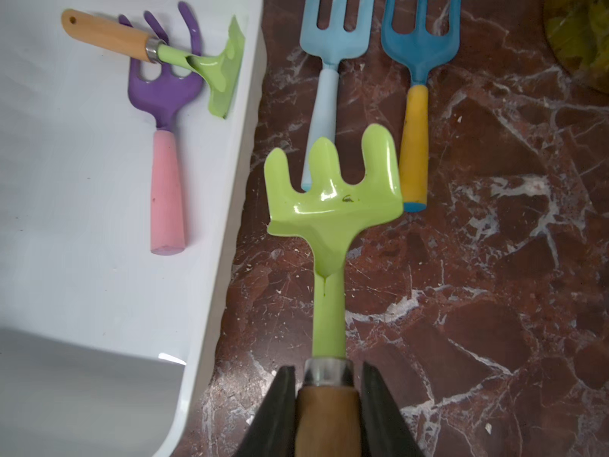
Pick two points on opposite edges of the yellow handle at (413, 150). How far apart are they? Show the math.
Physical size: about 9.7 cm
Opposite edges: (412, 202), (415, 85)
Apparent size = sqrt((415 - 412)^2 + (202 - 85)^2) = 117 px
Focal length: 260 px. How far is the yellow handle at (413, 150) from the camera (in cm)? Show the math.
Depth = focal length * physical size / apparent size = 260 * 9.7 / 117 = 21.6 cm
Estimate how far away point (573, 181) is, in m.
0.228
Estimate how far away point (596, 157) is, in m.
0.229
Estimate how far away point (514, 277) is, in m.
0.223
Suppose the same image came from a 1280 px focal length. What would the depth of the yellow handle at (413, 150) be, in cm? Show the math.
Depth = focal length * physical size / apparent size = 1280 * 9.7 / 117 = 106.1 cm
